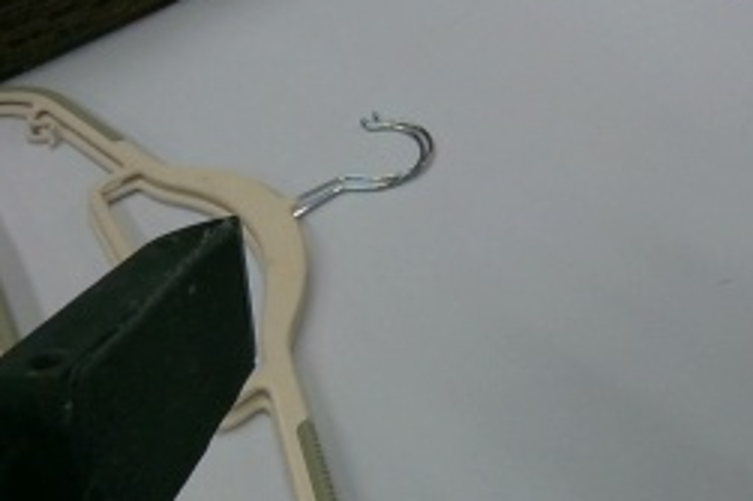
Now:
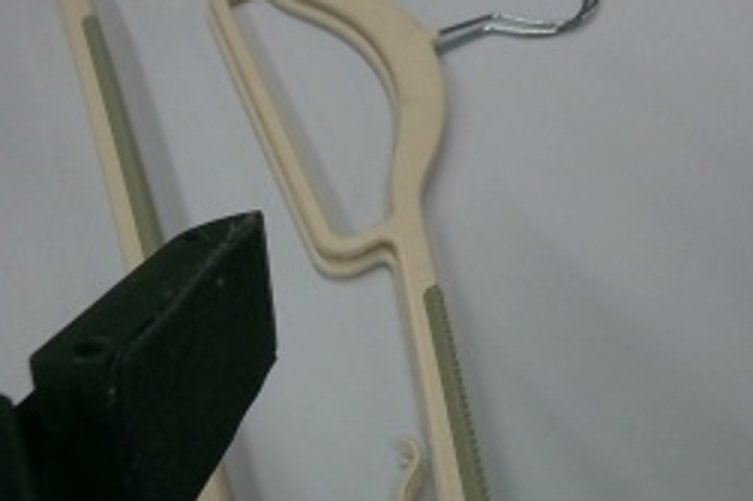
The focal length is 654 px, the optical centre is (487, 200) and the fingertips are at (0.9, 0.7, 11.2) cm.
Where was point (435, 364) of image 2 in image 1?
[310, 490]
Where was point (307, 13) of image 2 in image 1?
[180, 200]
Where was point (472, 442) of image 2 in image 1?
out of view
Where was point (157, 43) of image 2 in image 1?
[40, 249]
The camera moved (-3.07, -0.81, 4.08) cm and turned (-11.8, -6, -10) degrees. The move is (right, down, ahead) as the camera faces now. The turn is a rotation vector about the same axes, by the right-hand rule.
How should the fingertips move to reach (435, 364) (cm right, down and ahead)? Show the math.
Match in image 1: (310, 490)
Lens distortion: small
Without the rotation = (310, 490) rotated by (11.8, 6, 10) degrees = (358, 310)
Shift in x = 358 - 435 = -77 px
Pixels from centre = 358 - 487 = -129 px
Depth = (focal length * move right - pixels from centre * move ahead) / shift = (654 * (-3.07) - (-129) * 4.08) / (-77) = (-2007.78 - (-526.32)) / (-77) = -1481.46 / (-77) = 19.2 cm
Right of the camera = (x - centre x) * depth / focal length = (435 - 487) * 19.2 / 654 = -1.5 cm
Down from the camera = (y - centre y) * depth / focal length = (364 - 200) * 19.2 / 654 = 4.8 cm
From the fingertips = (right, down, depth) - fingertips = (-1.5, 4.8, 19.2) - (0.9, 0.7, 11.2) = (-2.4, 4.1, 8.0) cm
Between the fingers? no
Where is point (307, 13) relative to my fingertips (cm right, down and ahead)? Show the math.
Match in image 1: (180, 200)
Lens distortion: small
Without the rotation = (180, 200) rotated by (11.8, 6, 10) degrees = (268, 19)
Shift in x = 268 - 307 = -39 px
Pixels from centre = 268 - 487 = -219 px
Depth = (focal length * move right - pixels from centre * move ahead) / shift = (654 * (-3.07) - (-219) * 4.08) / (-39) = (-2007.78 - (-893.52)) / (-39) = -1114.26 / (-39) = 28.6 cm
Right of the camera = (x - centre x) * depth / focal length = (307 - 487) * 28.6 / 654 = -7.9 cm
Down from the camera = (y - centre y) * depth / focal length = (13 - 200) * 28.6 / 654 = -8.2 cm
From the fingertips = (right, down, depth) - fingertips = (-7.9, -8.2, 28.6) - (0.9, 0.7, 11.2) = (-8.8, -8.9, 17.4) cm
Between the fingers? no
